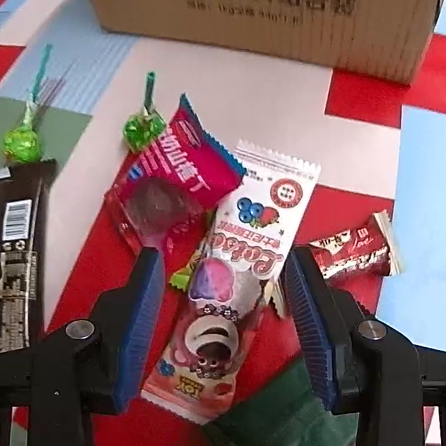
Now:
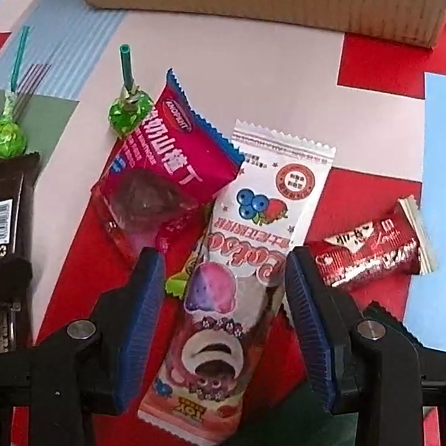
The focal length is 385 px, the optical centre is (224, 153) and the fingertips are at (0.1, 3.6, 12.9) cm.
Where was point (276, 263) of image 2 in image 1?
[268, 260]
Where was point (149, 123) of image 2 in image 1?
[164, 139]
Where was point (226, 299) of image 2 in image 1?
[225, 289]
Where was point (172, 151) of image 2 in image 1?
[185, 163]
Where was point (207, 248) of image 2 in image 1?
[210, 246]
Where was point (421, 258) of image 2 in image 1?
[391, 262]
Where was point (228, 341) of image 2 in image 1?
[226, 325]
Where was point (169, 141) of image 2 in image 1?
[182, 155]
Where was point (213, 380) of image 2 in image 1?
[211, 360]
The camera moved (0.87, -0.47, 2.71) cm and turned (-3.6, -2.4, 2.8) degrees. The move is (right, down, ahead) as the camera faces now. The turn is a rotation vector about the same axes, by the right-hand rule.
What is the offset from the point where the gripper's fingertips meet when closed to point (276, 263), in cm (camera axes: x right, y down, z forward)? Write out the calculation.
In image 1: (268, 260)
Lens distortion: small
Without the rotation = (268, 260) rotated by (3.6, 2.4, -2.8) degrees = (288, 232)
Disparity in y = 232 - 263 = -31 px
Pixels from centre = 232 - 153 = 79 px
Depth = (focal length * move down - pixels from centre * move ahead) / disparity = (385 * (-0.47) - 79 * 2.71) / (-31) = (-180.95 - 214.09) / (-31) = -395.04 / (-31) = 12.7 cm
Right of the camera ≈ 1.8 cm
Down from the camera ≈ 3.8 cm
From the fingertips = (right, down, depth) - fingertips = (1.8, 3.8, 12.7) - (0.1, 3.6, 12.9) = (1.7, 0.2, -0.2) cm
Would the fingertips close on that exact spot? yes
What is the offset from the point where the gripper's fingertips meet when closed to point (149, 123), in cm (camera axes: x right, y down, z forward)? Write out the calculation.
In image 1: (164, 139)
Lens distortion: small
Without the rotation = (164, 139) rotated by (3.6, 2.4, -2.8) degrees = (179, 117)
Disparity in x = 179 - 149 = 30 px
Pixels from centre = 179 - 224 = -45 px
Depth = (focal length * move right - pixels from centre * move ahead) / disparity = (385 * 0.87 - (-45) * 2.71) / 30 = (334.95 - (-121.95)) / 30 = 456.9 / 30 = 15.2 cm
Right of the camera = (x - centre x) * depth / focal length = (149 - 224) * 15.2 / 385 = -3.0 cm
Down from the camera = (y - centre y) * depth / focal length = (123 - 153) * 15.2 / 385 = -1.2 cm
From the fingertips = (right, down, depth) - fingertips = (-3.0, -1.2, 15.2) - (0.1, 3.6, 12.9) = (-3.1, -4.8, 2.3) cm
Would the fingertips close on that exact spot? no
